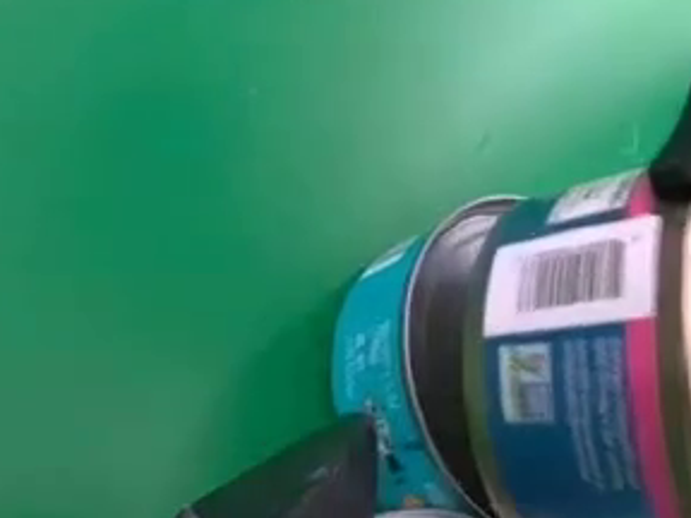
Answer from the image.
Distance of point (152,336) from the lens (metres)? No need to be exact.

0.16 m.

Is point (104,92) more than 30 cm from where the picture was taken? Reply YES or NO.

NO

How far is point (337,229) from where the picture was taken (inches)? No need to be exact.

About 8 in.

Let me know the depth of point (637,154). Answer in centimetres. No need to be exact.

The depth is 29 cm.

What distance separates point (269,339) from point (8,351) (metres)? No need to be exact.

Close to 0.05 m.

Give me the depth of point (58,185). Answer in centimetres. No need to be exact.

Roughly 16 cm.

